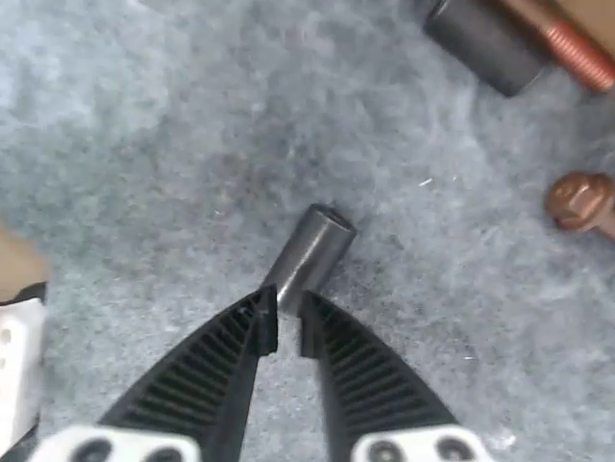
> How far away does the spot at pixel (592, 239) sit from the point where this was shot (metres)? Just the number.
0.148
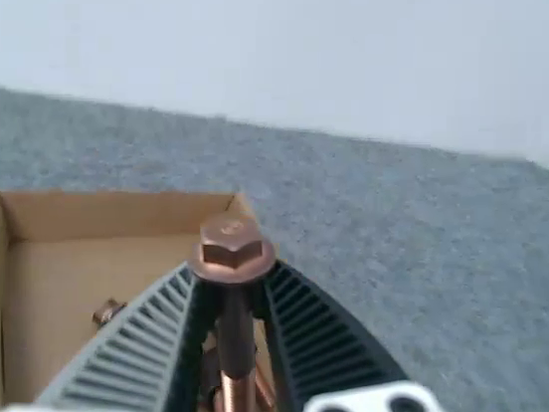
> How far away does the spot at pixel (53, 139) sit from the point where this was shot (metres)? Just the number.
0.334
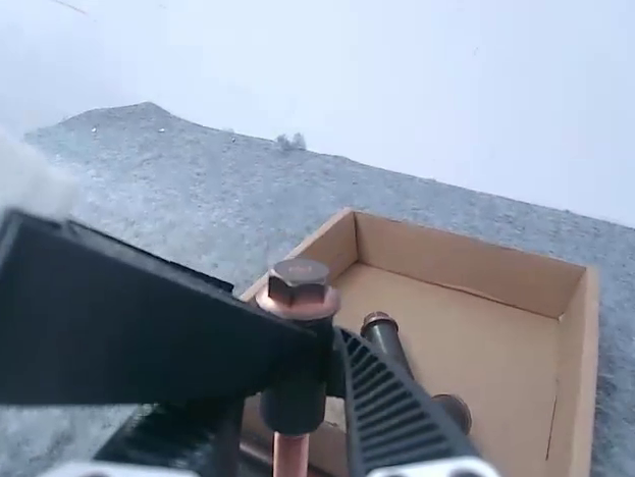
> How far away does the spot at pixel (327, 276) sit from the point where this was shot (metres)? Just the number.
0.111
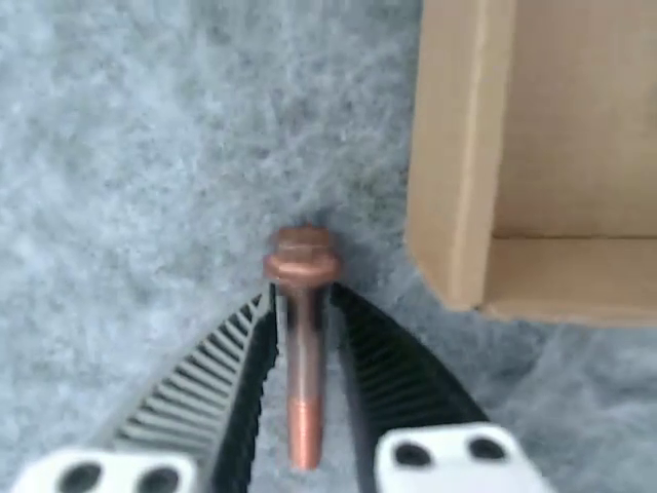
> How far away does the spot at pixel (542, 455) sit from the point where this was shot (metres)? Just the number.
0.135
